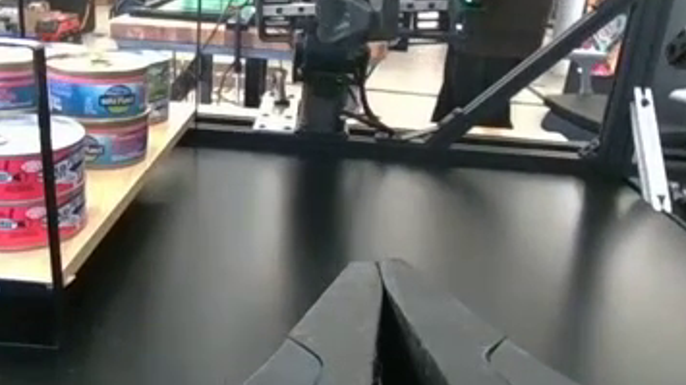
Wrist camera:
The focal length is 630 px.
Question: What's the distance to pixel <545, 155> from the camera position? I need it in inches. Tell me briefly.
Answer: Pixel <545, 155> lies at roughly 30.3 in from the camera.

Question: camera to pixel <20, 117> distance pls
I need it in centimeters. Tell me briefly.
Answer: The distance between the lens and pixel <20, 117> is 41.6 cm.

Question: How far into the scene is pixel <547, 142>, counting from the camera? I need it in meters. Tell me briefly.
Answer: The estimated depth of pixel <547, 142> from the camera is 0.819 m.

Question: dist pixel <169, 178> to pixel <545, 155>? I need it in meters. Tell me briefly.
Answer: The 3D distance between pixel <169, 178> and pixel <545, 155> comes to 0.448 m.

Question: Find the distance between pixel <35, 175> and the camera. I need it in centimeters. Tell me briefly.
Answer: Seen from the camera, pixel <35, 175> lies at a depth of 36.5 cm.

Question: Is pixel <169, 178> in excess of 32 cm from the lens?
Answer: yep

